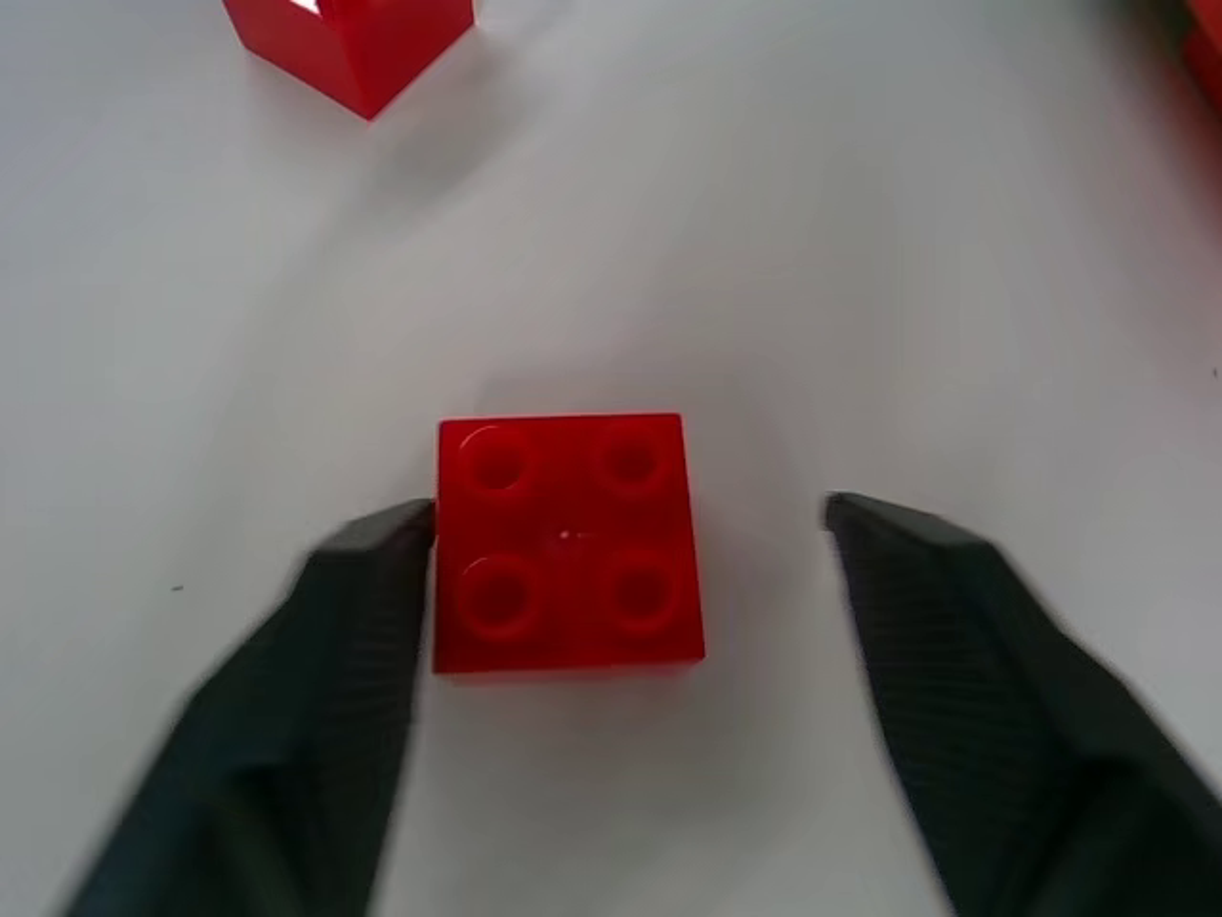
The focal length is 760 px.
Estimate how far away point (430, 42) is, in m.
0.14
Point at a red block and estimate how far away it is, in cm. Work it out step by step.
Position in the image: (562, 543)
Edge pixels: (436, 547), (694, 540)
Apparent span = √((694 - 436)² + (547 - 540)²) = 258 px
Physical span ≈ 3.1 cm
Depth = focal length · physical span / apparent span = 760 · 3.1 / 258 = 9.1 cm
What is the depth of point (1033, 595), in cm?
7.0
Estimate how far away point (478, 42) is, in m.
0.14
